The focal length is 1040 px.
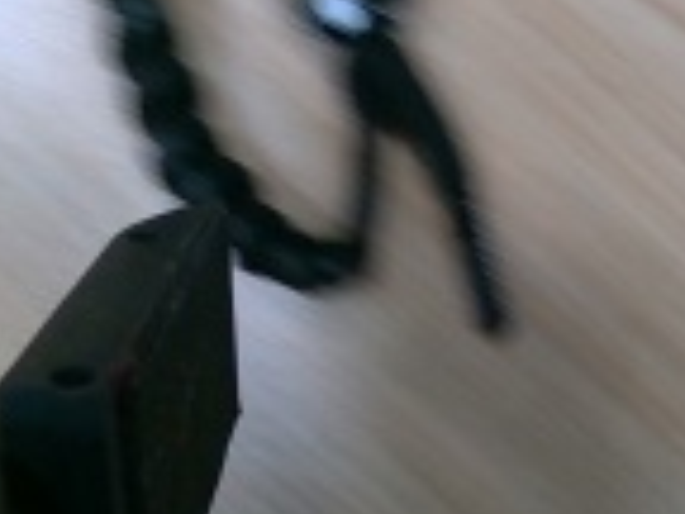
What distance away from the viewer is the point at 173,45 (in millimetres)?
124

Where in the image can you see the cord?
(145, 45)

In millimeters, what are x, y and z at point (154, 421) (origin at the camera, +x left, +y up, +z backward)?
(13, -12, -76)

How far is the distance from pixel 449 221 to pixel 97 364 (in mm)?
66

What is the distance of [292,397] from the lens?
13.7 cm

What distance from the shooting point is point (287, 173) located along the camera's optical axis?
0.131 m

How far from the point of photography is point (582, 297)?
0.129 metres

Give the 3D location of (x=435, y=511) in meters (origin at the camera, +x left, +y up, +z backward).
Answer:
(-0.013, -0.034, -0.138)

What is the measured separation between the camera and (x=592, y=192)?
12.6cm

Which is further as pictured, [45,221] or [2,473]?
[45,221]

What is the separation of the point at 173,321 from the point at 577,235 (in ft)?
0.209

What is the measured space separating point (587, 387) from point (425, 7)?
0.052m

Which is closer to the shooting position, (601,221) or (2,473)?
(2,473)

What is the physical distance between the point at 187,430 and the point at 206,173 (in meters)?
0.046

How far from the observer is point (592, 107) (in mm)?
124

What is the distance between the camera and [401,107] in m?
0.122

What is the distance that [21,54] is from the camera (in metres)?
0.132
